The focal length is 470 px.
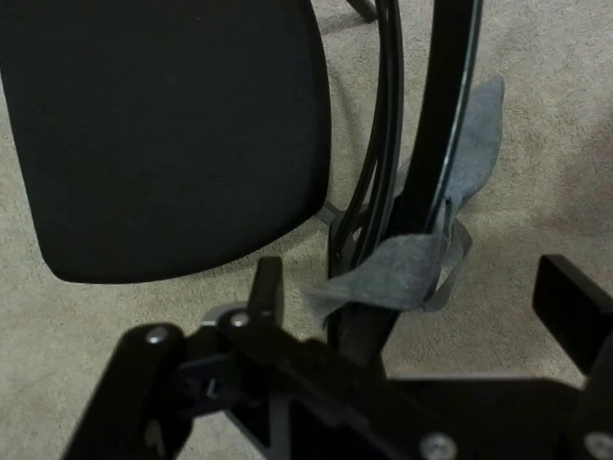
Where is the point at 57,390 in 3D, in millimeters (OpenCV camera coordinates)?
(-683, 443, 1319)

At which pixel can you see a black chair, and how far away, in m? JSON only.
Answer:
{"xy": [169, 135], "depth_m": 0.596}

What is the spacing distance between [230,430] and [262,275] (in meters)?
1.214

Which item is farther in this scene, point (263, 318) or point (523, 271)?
point (523, 271)

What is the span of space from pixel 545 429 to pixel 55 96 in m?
0.686

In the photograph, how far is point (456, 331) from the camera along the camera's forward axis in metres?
1.025

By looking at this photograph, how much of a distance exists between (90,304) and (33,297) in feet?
0.551

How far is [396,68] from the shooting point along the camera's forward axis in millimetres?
273

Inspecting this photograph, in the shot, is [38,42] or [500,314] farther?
[500,314]

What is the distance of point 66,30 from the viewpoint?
1.987 ft

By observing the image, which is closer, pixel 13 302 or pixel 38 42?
pixel 38 42

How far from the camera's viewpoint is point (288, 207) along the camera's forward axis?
1.936 feet

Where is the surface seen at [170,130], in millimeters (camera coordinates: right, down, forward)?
(-170, -124, 595)

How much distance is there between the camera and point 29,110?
634 mm

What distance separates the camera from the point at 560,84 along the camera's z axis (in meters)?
0.904

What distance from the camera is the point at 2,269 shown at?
1.285m

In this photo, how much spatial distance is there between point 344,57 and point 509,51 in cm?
33.3

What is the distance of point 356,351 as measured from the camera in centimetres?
19.6

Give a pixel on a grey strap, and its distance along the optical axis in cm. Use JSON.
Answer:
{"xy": [396, 271], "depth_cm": 15.6}
